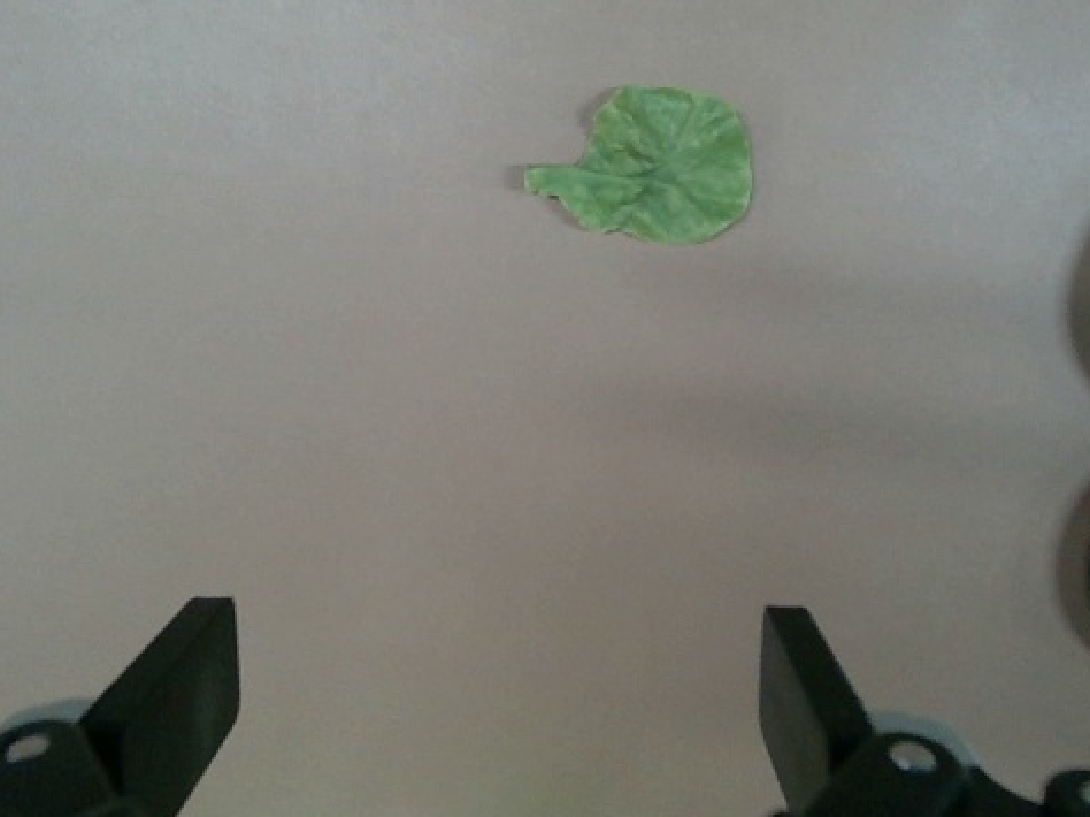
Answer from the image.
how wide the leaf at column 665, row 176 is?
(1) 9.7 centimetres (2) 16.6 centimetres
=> (1) 9.7 centimetres
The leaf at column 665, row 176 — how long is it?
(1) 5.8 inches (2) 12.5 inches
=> (1) 5.8 inches
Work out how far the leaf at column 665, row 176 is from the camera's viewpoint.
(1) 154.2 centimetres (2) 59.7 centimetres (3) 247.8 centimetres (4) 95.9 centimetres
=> (2) 59.7 centimetres
